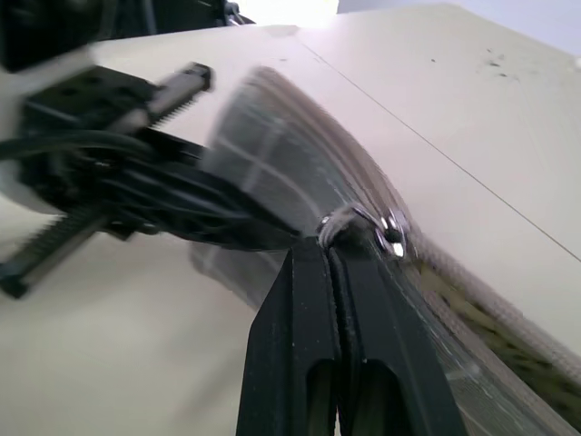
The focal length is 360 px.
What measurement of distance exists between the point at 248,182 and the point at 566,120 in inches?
17.49

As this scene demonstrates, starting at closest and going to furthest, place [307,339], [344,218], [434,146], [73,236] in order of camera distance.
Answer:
[307,339] < [344,218] < [73,236] < [434,146]

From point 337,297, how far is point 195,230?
66 millimetres

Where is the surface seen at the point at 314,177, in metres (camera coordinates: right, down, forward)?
(0.009, -0.012, 0.106)

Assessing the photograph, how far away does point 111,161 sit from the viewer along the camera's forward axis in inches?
5.09

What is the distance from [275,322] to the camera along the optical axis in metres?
0.07

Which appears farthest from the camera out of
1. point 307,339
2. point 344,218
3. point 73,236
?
point 73,236

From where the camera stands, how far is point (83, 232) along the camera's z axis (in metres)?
0.14

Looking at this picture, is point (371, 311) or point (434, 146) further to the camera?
point (434, 146)

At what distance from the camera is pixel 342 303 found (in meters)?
0.07

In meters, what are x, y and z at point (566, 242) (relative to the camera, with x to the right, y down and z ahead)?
(0.215, 0.018, 0.270)

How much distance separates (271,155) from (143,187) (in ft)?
0.15

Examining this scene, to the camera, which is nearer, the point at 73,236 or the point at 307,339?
the point at 307,339

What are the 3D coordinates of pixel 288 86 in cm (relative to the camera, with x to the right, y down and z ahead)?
(0.1, -4.7, 12.8)

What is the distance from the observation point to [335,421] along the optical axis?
6.4 centimetres

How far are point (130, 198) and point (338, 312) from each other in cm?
9.1

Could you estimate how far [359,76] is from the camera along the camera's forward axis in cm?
45.0

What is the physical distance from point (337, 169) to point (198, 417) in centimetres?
14.6

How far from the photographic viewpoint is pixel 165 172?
0.401 ft

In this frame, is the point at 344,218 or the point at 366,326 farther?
the point at 344,218

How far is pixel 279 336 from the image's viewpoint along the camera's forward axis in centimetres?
6.3

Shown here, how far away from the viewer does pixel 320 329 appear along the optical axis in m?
0.06
